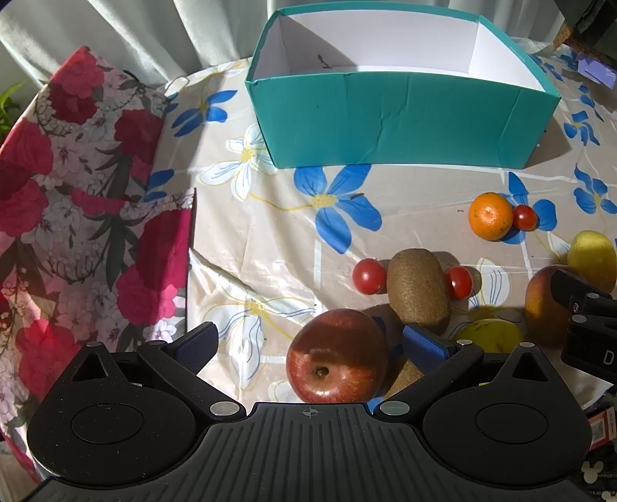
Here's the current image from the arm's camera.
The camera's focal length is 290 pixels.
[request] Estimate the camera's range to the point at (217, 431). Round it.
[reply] 5 cm
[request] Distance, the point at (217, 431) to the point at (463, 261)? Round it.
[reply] 23 cm
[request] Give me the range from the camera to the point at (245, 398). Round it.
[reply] 20 cm
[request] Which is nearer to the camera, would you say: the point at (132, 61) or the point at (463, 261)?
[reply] The point at (463, 261)
